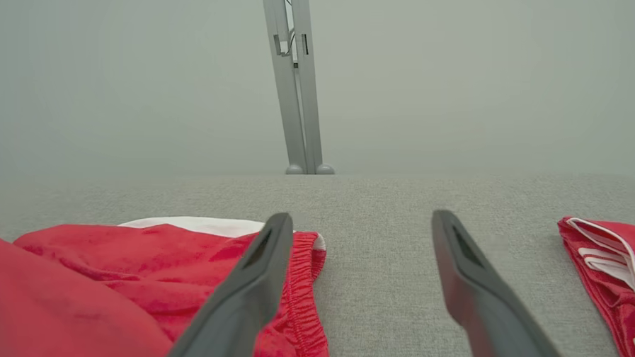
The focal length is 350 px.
(1) I'd like the distance from the camera to the point at (488, 356).
A: 16 cm
B: 10 cm
C: 6 cm
Solution: C
(2) Does the camera see the point at (145, 43) at a greater distance than the point at (321, 256)?
A: Yes
B: No
Solution: A
(3) Who's closer to the camera, the point at (304, 275) or the point at (211, 272)?
A: the point at (304, 275)
B: the point at (211, 272)
Solution: A
(4) Give me the depth of the point at (2, 278).
A: 24 cm
B: 198 cm
C: 98 cm
D: 49 cm
Solution: A
(5) Next, the distance between the point at (2, 278) and the point at (321, 256).
A: 32 cm
B: 22 cm
C: 15 cm
D: 10 cm
Solution: B
